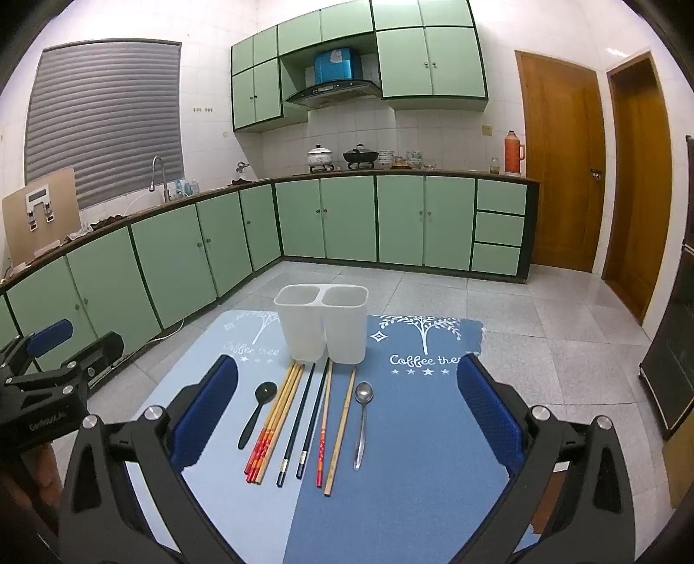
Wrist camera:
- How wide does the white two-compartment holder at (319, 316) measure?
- Approximately 142 mm
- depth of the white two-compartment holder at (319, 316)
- Approximately 419 mm
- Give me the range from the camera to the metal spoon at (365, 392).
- Approximately 383 mm
